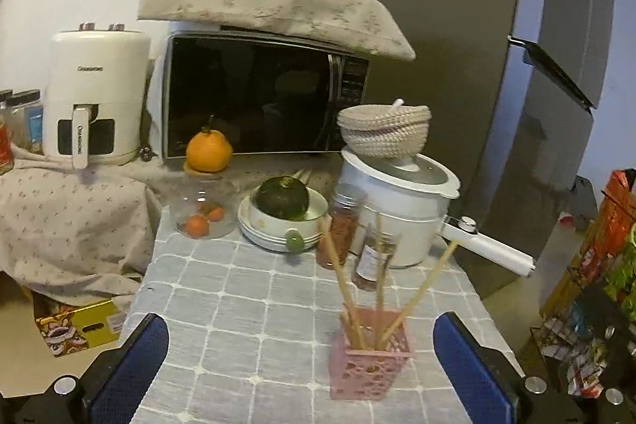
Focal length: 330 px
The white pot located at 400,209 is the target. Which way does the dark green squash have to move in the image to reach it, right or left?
right
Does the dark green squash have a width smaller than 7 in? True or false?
true
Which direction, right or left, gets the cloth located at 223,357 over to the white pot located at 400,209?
right
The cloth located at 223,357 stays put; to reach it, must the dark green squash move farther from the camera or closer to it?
closer
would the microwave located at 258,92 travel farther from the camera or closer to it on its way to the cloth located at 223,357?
closer
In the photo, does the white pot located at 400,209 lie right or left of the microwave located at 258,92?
right
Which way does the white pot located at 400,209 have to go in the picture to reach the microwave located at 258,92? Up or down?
up
